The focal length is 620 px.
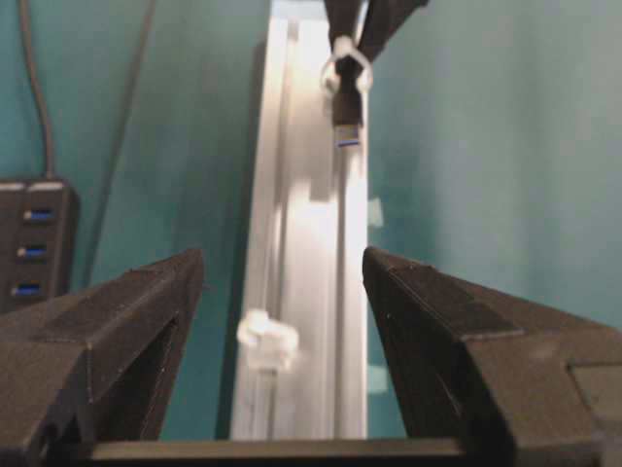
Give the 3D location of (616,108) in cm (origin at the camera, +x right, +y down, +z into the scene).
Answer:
(19.7, -7.5, 38.2)

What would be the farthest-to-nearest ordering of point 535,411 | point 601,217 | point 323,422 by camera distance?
point 601,217 → point 323,422 → point 535,411

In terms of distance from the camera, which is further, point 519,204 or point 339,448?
point 519,204

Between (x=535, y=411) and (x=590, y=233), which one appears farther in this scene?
(x=590, y=233)

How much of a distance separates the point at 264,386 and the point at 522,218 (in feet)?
0.566

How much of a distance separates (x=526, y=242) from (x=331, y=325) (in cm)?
12.1

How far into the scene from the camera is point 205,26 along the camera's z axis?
1.325ft

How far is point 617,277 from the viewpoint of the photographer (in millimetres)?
333

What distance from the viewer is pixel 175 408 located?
11.79 inches

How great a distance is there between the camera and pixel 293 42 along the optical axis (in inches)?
14.98

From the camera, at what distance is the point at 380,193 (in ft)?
1.157

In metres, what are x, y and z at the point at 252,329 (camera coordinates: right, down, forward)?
(-0.019, 0.040, 0.248)

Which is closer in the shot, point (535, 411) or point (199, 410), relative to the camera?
point (535, 411)

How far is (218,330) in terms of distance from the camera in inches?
12.46

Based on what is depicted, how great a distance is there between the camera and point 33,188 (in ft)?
1.092

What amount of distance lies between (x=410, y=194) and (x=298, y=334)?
10.8 cm

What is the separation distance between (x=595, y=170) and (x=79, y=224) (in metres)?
0.298

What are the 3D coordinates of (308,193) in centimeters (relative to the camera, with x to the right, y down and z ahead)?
(0.5, -2.0, 33.8)

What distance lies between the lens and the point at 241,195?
350 millimetres

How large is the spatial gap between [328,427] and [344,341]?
42mm

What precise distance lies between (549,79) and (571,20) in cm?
5.5

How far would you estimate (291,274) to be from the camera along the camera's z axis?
317 millimetres

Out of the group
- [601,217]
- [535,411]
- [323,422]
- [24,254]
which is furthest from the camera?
[601,217]
